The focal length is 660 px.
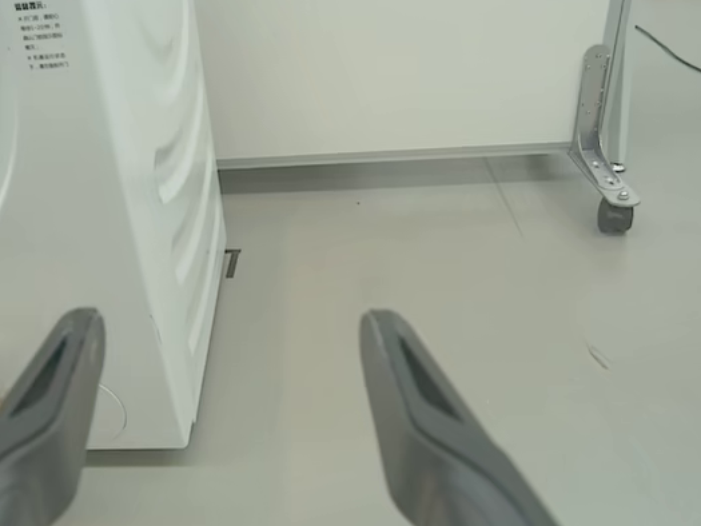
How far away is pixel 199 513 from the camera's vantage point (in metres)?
0.607

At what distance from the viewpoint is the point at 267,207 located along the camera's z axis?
3.876ft

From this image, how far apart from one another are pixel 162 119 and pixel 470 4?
56.8 centimetres

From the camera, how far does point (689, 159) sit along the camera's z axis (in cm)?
128.2

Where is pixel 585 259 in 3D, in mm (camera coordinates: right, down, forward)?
(319, -2, 1008)

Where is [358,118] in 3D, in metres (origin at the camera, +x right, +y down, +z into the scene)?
(0.006, -0.231, 1.095)

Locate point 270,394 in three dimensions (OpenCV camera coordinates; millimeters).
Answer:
(-94, 154, 758)

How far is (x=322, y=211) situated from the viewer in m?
1.157

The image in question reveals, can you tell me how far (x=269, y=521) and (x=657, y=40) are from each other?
172.3 centimetres

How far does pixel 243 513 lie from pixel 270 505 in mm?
28

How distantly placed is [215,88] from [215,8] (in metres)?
0.119

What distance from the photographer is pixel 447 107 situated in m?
1.101

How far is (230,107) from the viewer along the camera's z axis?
106.1 cm

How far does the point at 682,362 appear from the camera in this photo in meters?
0.813

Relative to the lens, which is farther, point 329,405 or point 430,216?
point 430,216

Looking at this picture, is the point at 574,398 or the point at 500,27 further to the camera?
the point at 500,27

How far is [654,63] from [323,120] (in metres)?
1.016

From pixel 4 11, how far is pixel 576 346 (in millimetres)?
707

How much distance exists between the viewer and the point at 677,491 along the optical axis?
655mm

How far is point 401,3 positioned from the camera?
3.293 ft
